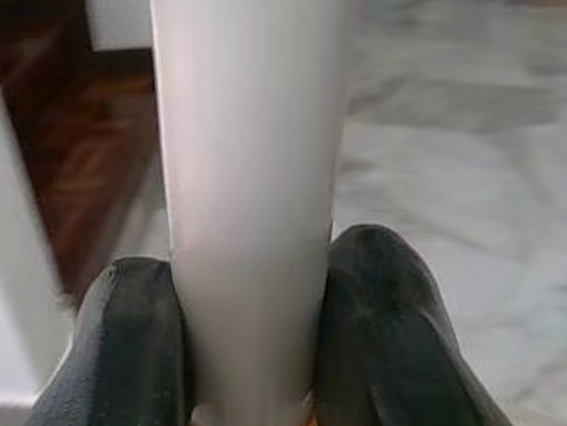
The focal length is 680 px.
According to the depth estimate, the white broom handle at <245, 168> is 7.2cm from the camera.
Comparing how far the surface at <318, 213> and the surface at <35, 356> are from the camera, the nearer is the surface at <318, 213>.
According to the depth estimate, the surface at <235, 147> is 7.1cm from the camera.
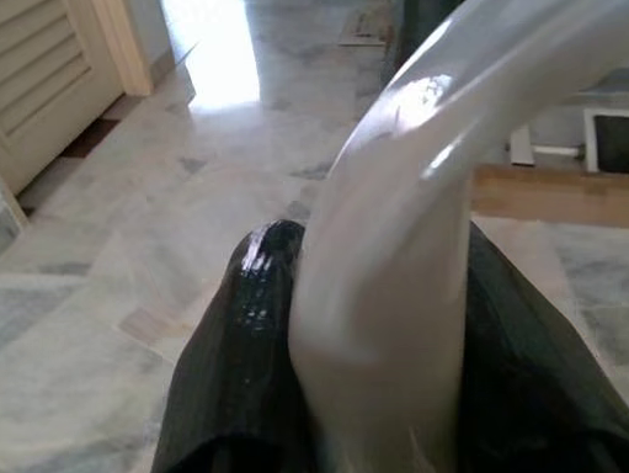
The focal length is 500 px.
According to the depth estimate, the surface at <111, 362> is 89.6cm from the camera.
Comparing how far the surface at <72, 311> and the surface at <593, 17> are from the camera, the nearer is the surface at <593, 17>.
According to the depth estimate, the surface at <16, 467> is 78.3cm from the camera.
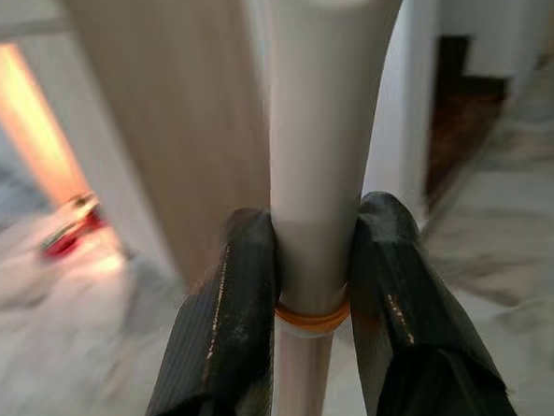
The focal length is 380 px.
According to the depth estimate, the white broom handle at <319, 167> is 7.4cm from the camera.
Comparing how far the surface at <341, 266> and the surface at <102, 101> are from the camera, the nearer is the surface at <341, 266>.
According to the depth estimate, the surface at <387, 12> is 6.1cm from the camera.
